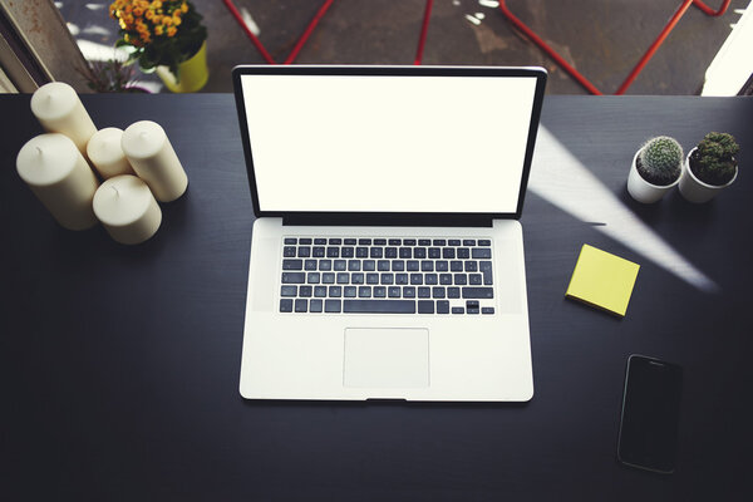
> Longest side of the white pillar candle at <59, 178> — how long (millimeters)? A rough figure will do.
Looks like 126mm.
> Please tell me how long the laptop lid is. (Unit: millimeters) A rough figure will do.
I'd say 344mm.
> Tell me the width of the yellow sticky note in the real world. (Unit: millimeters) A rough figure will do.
Roughly 80mm.
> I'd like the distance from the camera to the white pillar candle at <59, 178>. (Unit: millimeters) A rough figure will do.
That's 943mm.
